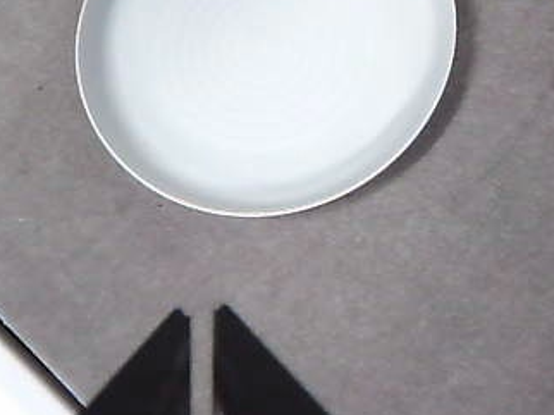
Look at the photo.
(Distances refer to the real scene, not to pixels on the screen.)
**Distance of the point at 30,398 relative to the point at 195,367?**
roughly 3.2 inches

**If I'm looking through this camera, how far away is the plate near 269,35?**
roughly 15.3 inches

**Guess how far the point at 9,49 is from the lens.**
roughly 16.2 inches

